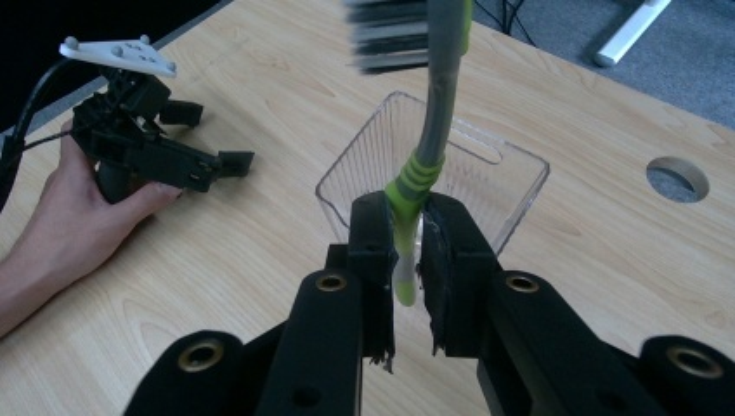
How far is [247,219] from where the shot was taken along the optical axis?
0.343 m

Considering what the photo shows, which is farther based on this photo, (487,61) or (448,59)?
(487,61)

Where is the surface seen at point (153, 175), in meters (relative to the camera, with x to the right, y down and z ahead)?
(-0.167, -0.025, 0.293)

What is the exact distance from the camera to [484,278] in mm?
78

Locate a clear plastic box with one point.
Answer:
(510, 186)

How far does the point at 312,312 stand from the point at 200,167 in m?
0.271

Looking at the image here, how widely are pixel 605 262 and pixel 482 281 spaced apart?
280 millimetres

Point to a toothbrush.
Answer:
[434, 130]

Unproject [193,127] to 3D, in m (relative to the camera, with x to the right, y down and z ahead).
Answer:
(-0.188, -0.087, 0.407)

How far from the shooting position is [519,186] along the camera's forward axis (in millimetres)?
239

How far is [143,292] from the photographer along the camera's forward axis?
1.032ft

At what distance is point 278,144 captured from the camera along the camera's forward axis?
0.385 m

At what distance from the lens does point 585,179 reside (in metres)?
0.340

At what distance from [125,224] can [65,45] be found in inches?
5.41

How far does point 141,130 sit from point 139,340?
0.540 feet

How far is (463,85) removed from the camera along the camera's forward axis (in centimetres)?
40.8

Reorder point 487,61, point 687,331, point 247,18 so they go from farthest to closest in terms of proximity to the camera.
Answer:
point 247,18 → point 487,61 → point 687,331

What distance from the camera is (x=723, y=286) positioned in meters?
0.285

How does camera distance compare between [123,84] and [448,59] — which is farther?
[123,84]
